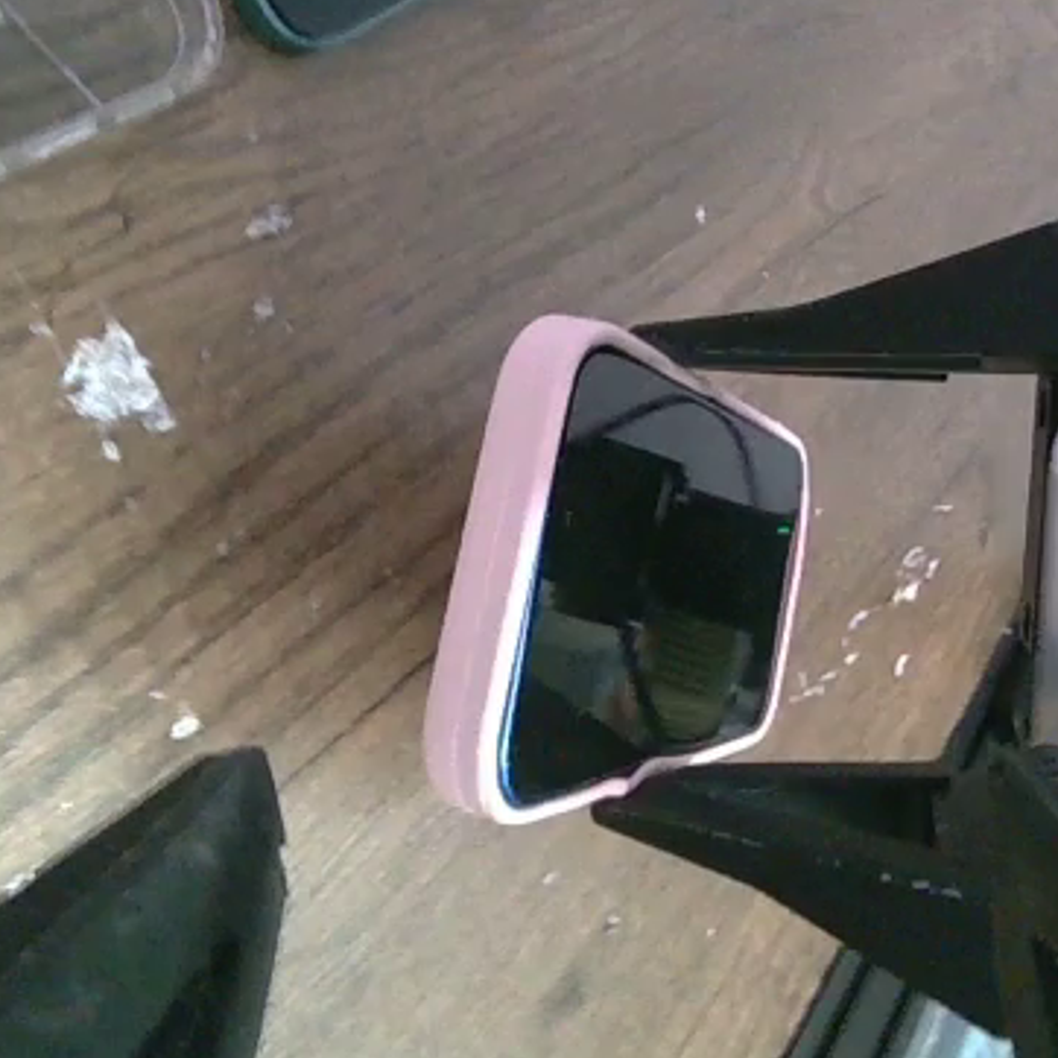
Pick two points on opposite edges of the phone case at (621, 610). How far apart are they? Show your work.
Real size ≈ 7.3 cm
Opposite edges: (580, 809), (673, 362)
Size in the image = √((673 − 580)² + (809 − 362)²) = 457 px
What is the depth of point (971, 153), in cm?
48.1
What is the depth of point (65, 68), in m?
0.182
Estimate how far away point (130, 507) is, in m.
0.187
